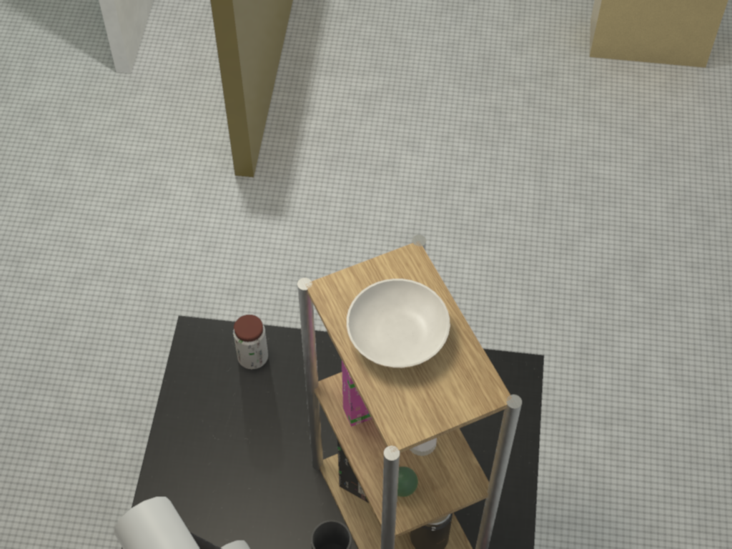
Operator: Work out how far the bowl at (398, 323) is from the camera's viewpoint.
Robot: 5.9 ft
Operator: If you measured straight from the surface at (528, 435) to the bowl at (398, 323) with a ruler, what would you get?
Robot: 2.3 ft
Operator: Please identify which of the jar at (250, 342) and the ball at (407, 482) is nearest the camera.
Robot: the ball
Operator: Compare the surface at (472, 514) with the surface at (455, 361): which one is closer to the camera?
Robot: the surface at (455, 361)
Operator: I'm checking: the surface at (259, 361) further than 3.6 ft from the camera? Write 1 for yes and 0 for no.
Robot: 1
Operator: How much distance separates the camera from the surface at (437, 379)?
Robot: 5.8 ft
Operator: Could you estimate how far the surface at (354, 538) is from the camera?
Robot: 7.5 ft
Operator: the camera and the surface at (528, 435) more than 5.5 ft apart? Write 1 for yes and 0 for no.
Robot: 1
